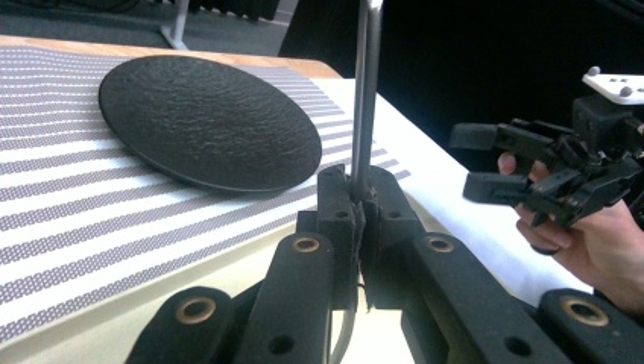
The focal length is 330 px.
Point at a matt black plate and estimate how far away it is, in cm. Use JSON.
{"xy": [199, 117], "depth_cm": 32.7}
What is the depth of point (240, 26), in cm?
227.9
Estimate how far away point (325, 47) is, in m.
1.357
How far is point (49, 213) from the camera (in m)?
0.206
